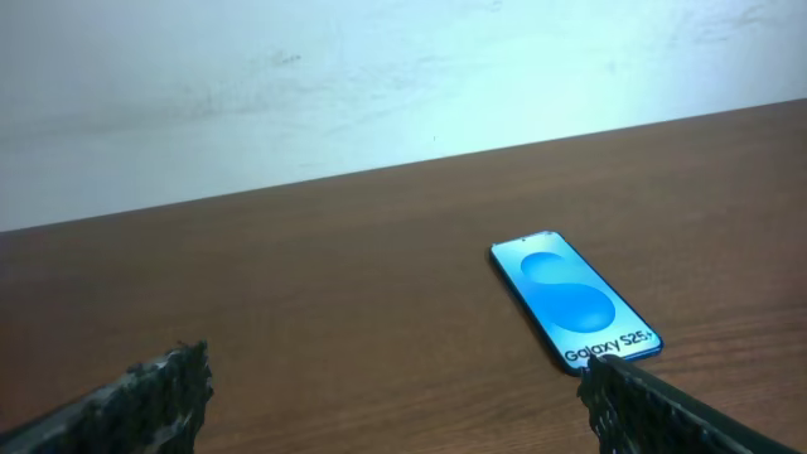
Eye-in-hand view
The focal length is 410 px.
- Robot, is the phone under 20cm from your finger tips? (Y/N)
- N
